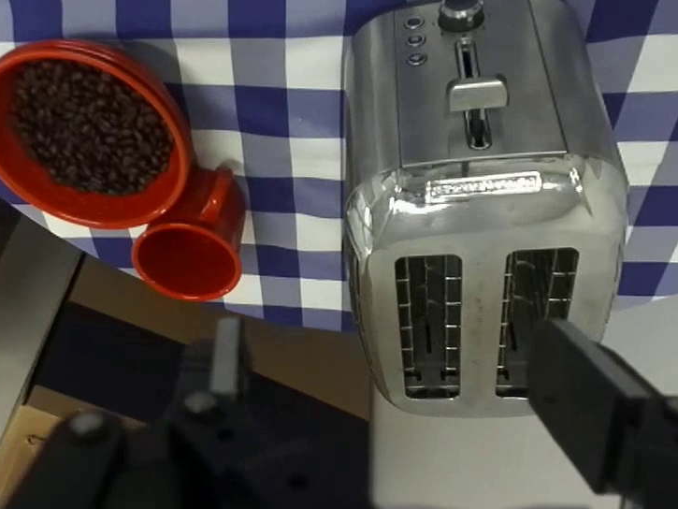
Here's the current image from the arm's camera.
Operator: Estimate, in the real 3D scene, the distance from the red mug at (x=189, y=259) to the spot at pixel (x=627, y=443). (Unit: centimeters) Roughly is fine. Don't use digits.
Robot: Forty-eight centimetres
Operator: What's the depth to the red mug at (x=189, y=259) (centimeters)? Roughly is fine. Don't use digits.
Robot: Fifty-eight centimetres
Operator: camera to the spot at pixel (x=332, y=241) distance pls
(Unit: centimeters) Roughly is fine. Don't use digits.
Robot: Sixty-four centimetres
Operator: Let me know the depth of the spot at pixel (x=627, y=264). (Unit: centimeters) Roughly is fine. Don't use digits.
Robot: Sixty-three centimetres
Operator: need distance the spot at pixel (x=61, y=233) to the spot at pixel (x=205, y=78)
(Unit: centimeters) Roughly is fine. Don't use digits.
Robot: Twenty-three centimetres
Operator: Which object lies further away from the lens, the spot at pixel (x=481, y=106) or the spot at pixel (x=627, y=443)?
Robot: The spot at pixel (x=481, y=106)
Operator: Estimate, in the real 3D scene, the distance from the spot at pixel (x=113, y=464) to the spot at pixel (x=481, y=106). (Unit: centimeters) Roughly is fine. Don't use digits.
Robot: Thirty-one centimetres
